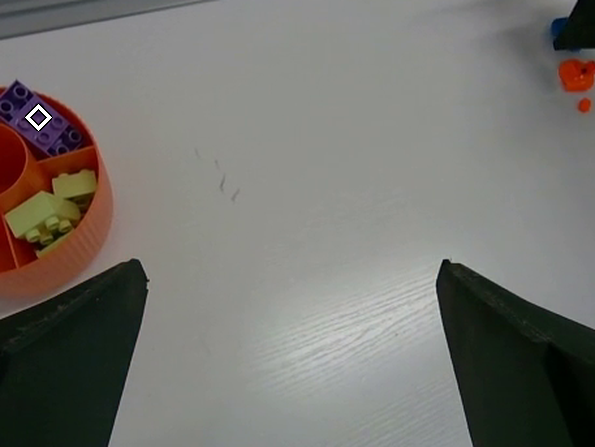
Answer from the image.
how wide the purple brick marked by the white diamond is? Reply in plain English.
Roughly 31 mm.
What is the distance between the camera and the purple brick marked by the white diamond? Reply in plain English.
Its depth is about 380 mm.
